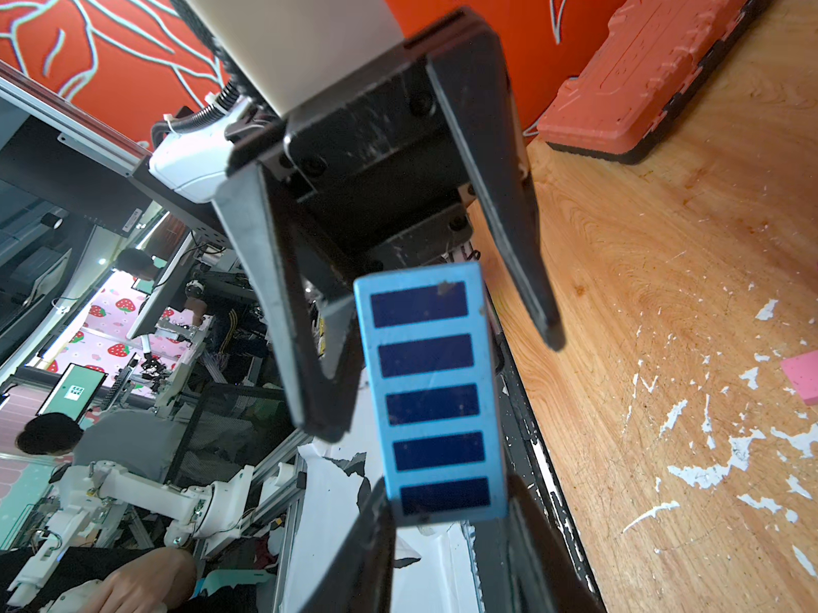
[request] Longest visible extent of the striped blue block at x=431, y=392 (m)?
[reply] 0.06 m, roughly.
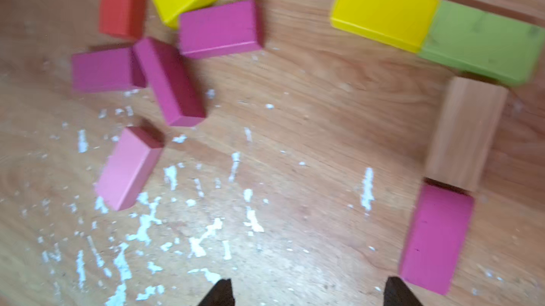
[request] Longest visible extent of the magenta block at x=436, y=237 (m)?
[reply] 0.06 m, roughly.
